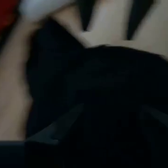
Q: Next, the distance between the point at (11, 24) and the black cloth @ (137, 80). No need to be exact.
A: 19 inches.
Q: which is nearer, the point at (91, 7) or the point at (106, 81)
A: The point at (91, 7).
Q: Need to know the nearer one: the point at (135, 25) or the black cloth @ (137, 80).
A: The point at (135, 25).
